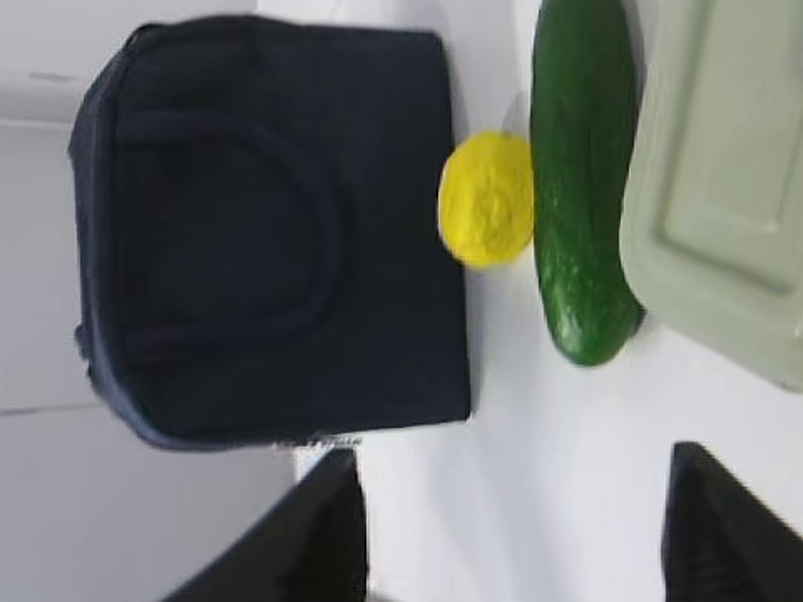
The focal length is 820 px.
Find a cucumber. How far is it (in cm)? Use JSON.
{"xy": [584, 94], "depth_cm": 31.4}
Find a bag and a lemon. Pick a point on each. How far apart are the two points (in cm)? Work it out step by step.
Bag: pixel (271, 286), depth ~ 41.0 cm
Lemon: pixel (487, 181), depth ~ 37.8 cm
Gap across the image ~ 11.8 cm
Depth gap = 41.0 - 37.8 = 3.2 cm
Distance = sqrt(gap across the image**2 + depth gap**2) = sqrt(11.8**2 + 3.2**2) = 12.2 cm
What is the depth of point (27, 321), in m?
1.00
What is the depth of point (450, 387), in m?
0.46
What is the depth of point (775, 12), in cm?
19.8
